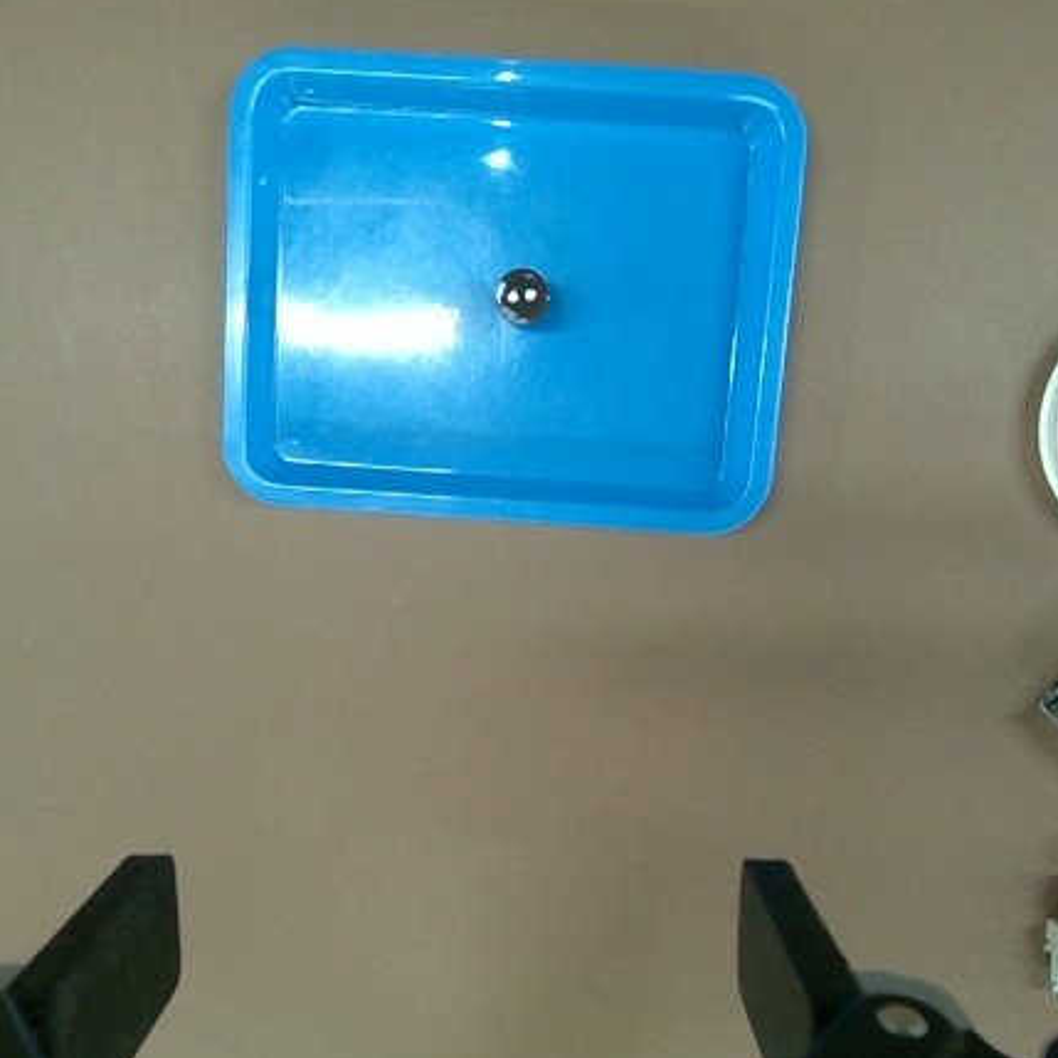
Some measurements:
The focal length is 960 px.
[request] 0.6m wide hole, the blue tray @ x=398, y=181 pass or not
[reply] yep
